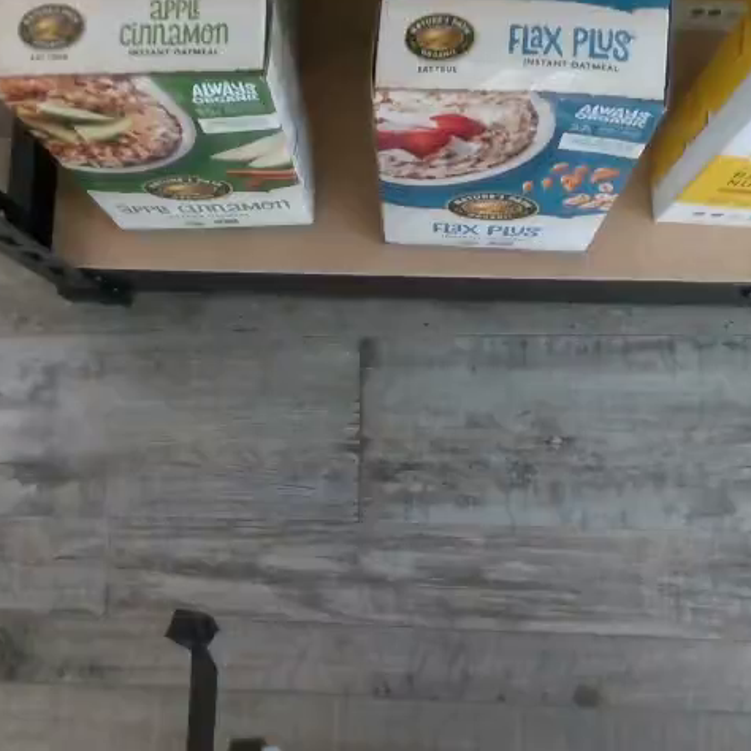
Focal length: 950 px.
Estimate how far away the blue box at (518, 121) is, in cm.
41.2
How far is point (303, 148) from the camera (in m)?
0.550
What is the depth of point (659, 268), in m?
0.596
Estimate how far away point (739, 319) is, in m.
0.661
